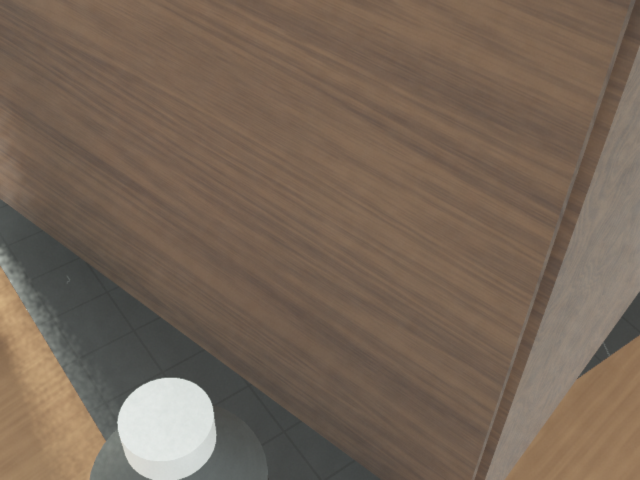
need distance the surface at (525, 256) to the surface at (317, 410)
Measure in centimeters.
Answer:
18.1 cm
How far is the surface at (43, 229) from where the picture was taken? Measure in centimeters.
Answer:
49.9 cm
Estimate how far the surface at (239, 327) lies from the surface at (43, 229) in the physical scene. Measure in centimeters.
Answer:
16.6 cm
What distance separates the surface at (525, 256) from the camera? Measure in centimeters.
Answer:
24.6 cm
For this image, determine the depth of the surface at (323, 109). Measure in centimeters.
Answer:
26.7 cm
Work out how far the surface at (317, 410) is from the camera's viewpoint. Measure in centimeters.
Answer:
39.8 cm
